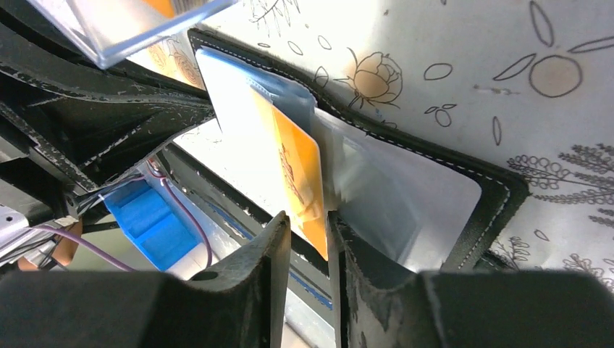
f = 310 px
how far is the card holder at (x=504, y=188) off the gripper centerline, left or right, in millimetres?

55 mm right or so.

